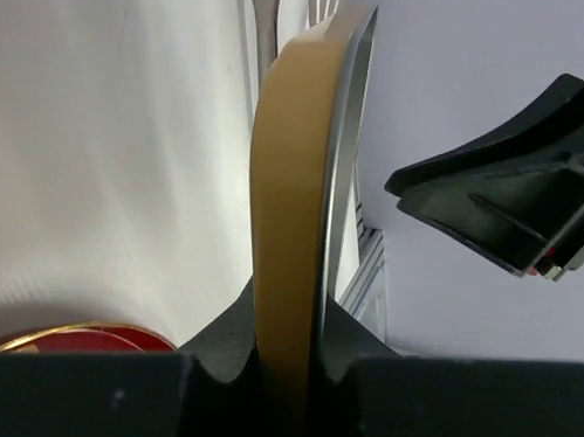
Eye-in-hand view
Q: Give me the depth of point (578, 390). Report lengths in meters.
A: 0.032 m
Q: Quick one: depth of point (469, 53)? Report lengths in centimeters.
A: 60.3 cm
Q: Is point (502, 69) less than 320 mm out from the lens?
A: No
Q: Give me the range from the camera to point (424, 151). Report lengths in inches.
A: 27.8 in
